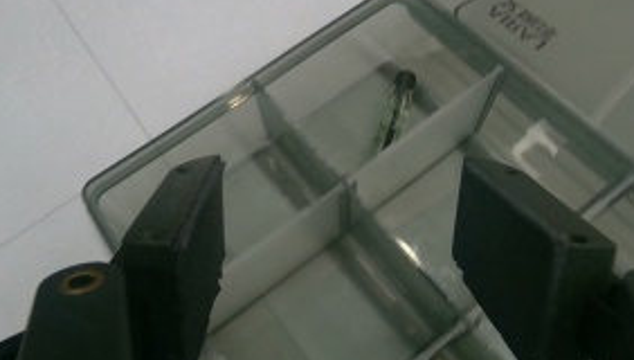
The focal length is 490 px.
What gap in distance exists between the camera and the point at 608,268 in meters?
0.071

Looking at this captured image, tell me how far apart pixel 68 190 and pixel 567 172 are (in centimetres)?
19.1

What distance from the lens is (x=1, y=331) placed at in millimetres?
169

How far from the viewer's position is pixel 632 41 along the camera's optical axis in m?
0.204

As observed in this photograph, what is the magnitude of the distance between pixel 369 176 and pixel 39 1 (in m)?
0.196

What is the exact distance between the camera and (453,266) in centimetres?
17.0

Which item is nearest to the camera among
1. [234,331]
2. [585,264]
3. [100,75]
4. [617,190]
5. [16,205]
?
[585,264]

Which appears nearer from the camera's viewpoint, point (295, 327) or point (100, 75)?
point (295, 327)

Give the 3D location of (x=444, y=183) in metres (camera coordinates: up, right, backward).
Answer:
(-0.001, 0.047, -0.182)

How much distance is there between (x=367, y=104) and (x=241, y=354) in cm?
10.6

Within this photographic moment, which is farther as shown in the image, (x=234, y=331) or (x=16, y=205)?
(x=16, y=205)

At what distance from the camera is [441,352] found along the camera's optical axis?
0.157 metres

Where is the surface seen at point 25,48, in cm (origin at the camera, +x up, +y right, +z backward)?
(6.2, -13.7, -22.2)

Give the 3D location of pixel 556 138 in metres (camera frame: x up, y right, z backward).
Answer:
(0.016, 0.090, -0.188)

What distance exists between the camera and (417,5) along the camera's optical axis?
0.574 feet

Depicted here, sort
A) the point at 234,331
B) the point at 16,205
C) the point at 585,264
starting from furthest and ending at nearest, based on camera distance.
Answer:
the point at 16,205 → the point at 234,331 → the point at 585,264

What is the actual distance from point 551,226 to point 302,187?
118mm

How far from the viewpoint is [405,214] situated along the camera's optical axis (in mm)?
178

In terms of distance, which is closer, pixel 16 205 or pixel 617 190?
pixel 617 190

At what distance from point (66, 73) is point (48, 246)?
3.22 inches

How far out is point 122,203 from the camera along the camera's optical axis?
14.9 cm

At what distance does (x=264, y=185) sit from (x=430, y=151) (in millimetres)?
62

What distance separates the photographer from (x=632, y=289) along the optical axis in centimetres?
6.6
